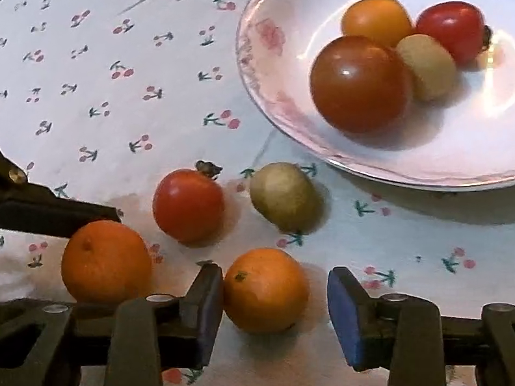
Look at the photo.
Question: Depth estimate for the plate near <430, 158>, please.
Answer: Maybe 194mm.

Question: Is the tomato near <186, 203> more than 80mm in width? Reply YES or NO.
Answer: NO

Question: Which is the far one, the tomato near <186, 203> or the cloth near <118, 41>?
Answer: The cloth is further.

